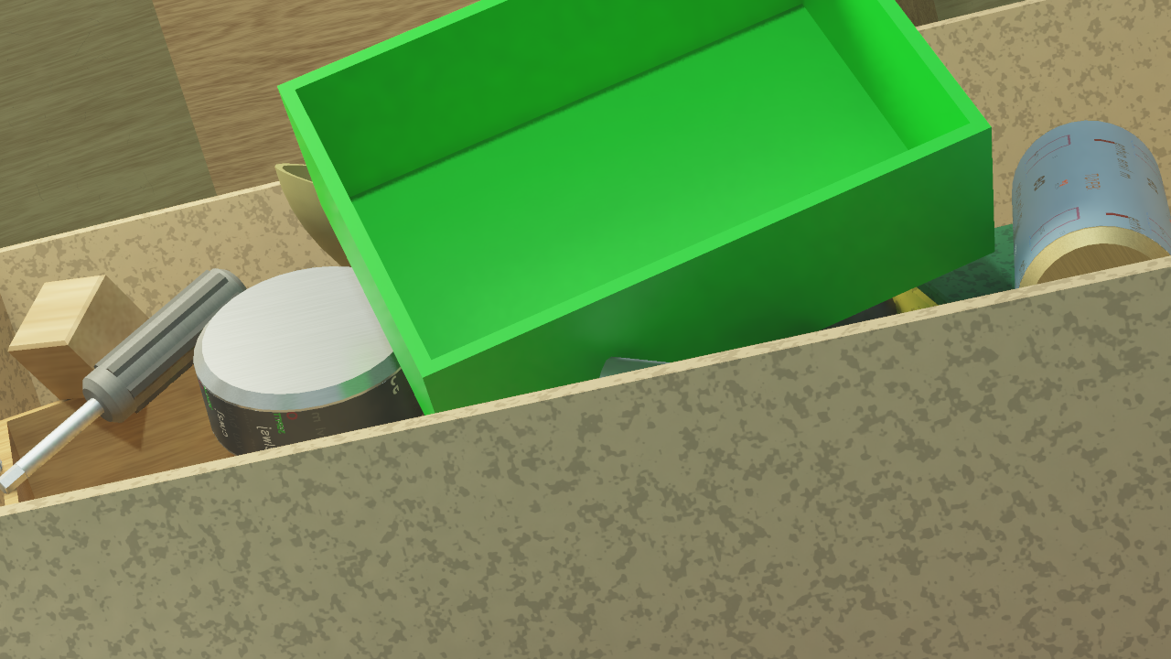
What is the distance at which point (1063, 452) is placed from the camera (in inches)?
27.08

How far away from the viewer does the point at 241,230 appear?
1127mm

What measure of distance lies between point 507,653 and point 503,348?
9.4 cm

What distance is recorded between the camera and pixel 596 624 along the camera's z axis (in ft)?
2.39

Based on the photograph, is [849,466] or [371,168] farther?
[371,168]

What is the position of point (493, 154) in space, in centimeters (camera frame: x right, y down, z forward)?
(-3.3, -6.4, 88.6)

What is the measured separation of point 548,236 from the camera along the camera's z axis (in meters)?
0.86

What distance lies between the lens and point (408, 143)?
0.88m

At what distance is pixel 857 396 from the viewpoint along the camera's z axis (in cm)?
69.2

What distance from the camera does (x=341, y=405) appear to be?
85.1 cm

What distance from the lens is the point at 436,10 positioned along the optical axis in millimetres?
2045

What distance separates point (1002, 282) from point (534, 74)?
0.18 m

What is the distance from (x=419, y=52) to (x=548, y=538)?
0.21 meters

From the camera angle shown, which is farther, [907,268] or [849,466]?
[907,268]

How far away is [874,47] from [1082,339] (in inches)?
7.86

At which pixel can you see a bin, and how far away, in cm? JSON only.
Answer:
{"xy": [633, 171], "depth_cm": 87.1}

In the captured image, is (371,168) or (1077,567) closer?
(1077,567)

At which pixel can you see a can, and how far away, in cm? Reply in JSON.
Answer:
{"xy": [298, 363], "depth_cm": 86.3}

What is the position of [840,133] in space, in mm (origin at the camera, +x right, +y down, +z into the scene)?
(91, -70, 867)
